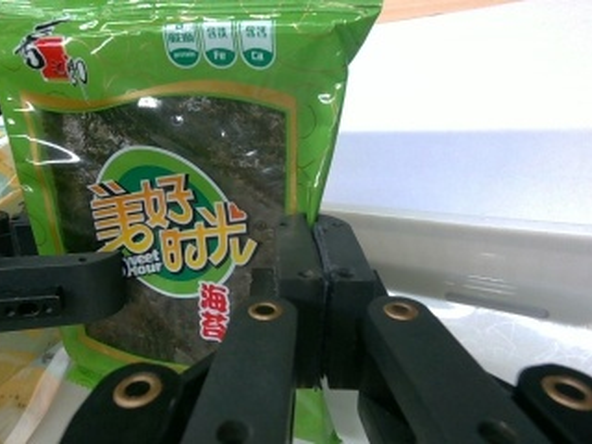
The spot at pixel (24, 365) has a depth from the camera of 0.177 m.
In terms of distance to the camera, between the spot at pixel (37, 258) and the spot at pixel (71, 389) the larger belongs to the spot at pixel (71, 389).
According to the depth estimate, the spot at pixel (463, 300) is 0.164 m from the camera.
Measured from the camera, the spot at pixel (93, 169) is 0.109 m away.
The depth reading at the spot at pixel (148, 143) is 0.104 m.
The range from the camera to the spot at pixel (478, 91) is 0.225 m.
